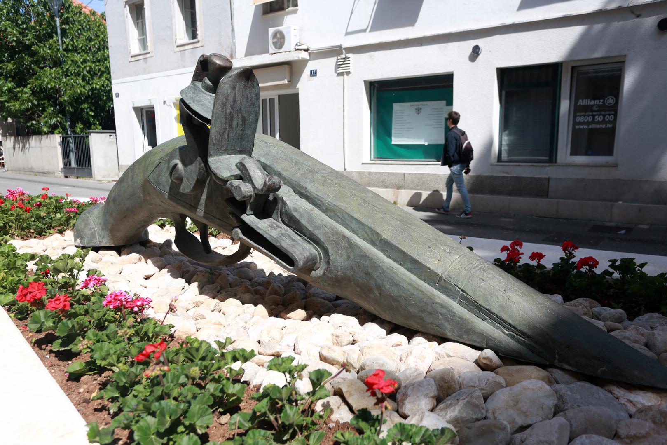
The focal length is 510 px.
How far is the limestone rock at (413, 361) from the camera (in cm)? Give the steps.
Edges: (399, 359), (435, 359)
Actual size ≈ 16.5 cm
Apparent size = 435 - 399 = 36 px
Distance from the camera = focal length · actual size / apparent size = 510 · 16.5 / 36 = 233.8 cm
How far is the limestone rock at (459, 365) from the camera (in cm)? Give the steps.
Edges: (433, 361), (481, 371)
Actual size ≈ 21.9 cm
Apparent size = √((481 - 433)² + (371 - 361)²) = 49 px
Distance from the camera = focal length · actual size / apparent size = 510 · 21.9 / 49 = 227.9 cm
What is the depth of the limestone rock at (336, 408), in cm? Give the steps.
Edges: (318, 400), (350, 420)
Actual size ≈ 15.5 cm
Apparent size = √((350 - 318)² + (420 - 400)²) = 38 px
Distance from the camera = focal length · actual size / apparent size = 510 · 15.5 / 38 = 208.0 cm
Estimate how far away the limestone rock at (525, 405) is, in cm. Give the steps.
Edges: (486, 417), (555, 393)
Actual size ≈ 28.1 cm
Apparent size = √((555 - 486)² + (417 - 393)²) = 73 px
Distance from the camera = focal length · actual size / apparent size = 510 · 28.1 / 73 = 196.3 cm
